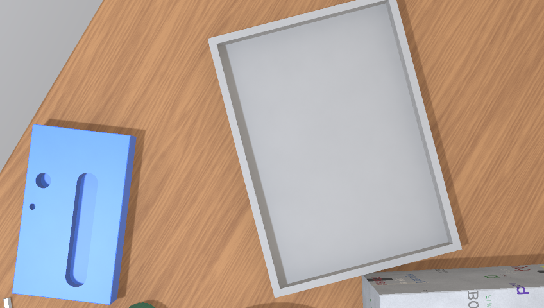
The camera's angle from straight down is 1°.
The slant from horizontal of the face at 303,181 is 0°.
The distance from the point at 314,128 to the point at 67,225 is 9 in.
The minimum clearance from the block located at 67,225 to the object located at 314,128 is 3 in.
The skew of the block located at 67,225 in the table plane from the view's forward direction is 7°.
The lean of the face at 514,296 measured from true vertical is 90°.
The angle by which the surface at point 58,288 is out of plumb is 90°.
